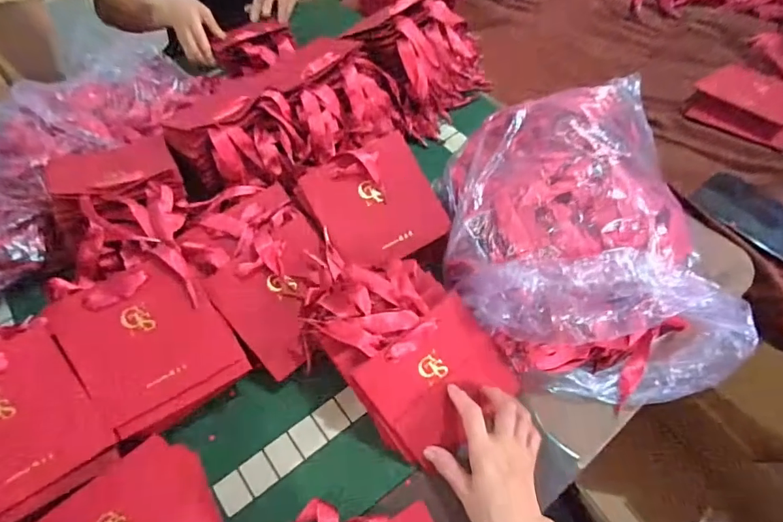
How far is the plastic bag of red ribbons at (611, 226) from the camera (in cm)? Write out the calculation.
Opposite edges: (507, 106), (652, 402)
Real size ≈ 38.7 cm
Apparent size = √((652 - 507)² + (402 - 106)²) = 330 px
Focal length ≈ 460 px
Distance = focal length × real size / apparent size = 460 × 38.7 / 330 = 53.9 cm
